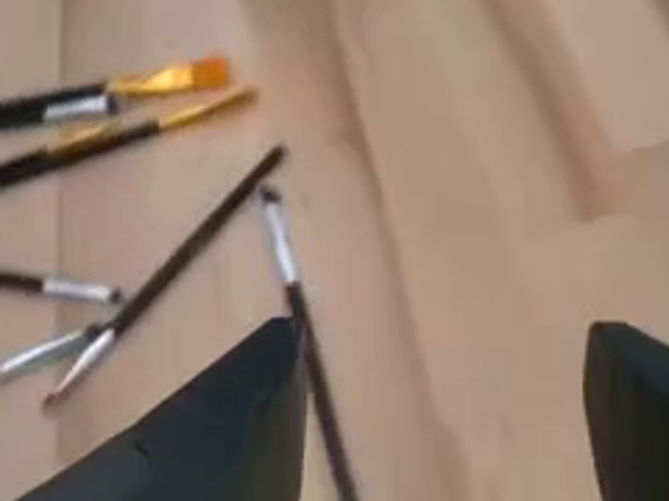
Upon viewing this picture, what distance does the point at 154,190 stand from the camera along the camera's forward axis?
1.291 feet

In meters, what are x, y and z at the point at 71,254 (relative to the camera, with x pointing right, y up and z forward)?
(-0.110, -0.002, 0.385)

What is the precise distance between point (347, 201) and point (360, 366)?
0.244 ft

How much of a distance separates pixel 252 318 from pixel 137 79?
14.6 centimetres

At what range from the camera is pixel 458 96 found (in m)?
0.384

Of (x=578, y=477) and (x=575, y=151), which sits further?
(x=575, y=151)

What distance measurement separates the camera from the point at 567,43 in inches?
15.25

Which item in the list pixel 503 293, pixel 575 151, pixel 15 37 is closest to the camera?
pixel 503 293

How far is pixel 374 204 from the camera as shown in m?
0.363

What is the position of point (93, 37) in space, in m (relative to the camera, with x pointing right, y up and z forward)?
(-0.121, 0.108, 0.459)

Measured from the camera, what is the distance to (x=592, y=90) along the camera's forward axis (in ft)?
1.214

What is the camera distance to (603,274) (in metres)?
0.322

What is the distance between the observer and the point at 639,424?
8.7cm

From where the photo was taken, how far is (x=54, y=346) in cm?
35.7

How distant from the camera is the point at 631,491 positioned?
8.9cm

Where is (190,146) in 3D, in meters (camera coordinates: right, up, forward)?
(-0.063, 0.046, 0.403)

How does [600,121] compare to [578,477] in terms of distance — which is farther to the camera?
[600,121]

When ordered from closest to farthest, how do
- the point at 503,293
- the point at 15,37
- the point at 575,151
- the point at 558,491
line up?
the point at 558,491 < the point at 503,293 < the point at 575,151 < the point at 15,37

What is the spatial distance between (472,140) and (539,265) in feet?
0.220

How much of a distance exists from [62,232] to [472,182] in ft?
0.577
